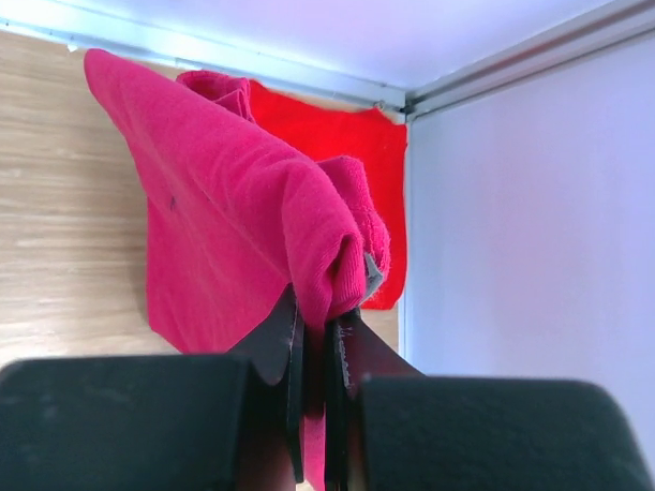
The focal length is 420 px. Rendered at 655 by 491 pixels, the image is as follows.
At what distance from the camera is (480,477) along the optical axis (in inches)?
1.16

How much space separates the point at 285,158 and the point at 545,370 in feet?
0.391

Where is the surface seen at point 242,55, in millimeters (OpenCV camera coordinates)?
(-82, -185, 403)

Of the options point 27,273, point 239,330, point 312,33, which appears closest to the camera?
point 239,330

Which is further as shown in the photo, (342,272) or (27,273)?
(27,273)

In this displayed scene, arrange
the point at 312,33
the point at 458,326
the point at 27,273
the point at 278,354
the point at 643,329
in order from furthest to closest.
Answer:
the point at 458,326
the point at 312,33
the point at 643,329
the point at 27,273
the point at 278,354

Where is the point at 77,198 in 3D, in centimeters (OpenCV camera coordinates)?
(-19.5, -3.6, 32.3)

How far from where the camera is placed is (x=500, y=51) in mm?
420

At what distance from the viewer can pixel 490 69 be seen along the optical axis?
0.435 metres

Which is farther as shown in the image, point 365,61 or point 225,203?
point 365,61

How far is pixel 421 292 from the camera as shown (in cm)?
53.7

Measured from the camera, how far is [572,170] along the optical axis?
383mm

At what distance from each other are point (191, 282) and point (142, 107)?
107 millimetres

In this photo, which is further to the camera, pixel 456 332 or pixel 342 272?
pixel 456 332

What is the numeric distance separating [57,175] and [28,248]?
0.192 feet

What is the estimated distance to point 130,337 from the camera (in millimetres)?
344

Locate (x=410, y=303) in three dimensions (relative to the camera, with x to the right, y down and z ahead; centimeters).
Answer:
(10.6, 7.5, 54.1)

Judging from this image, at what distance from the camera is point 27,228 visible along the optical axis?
0.306 metres

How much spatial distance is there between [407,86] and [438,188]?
13.1 centimetres

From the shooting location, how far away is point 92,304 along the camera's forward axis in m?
0.330

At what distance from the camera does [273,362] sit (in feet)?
0.256

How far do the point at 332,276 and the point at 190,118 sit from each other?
0.118 meters

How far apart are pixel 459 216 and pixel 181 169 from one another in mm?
378
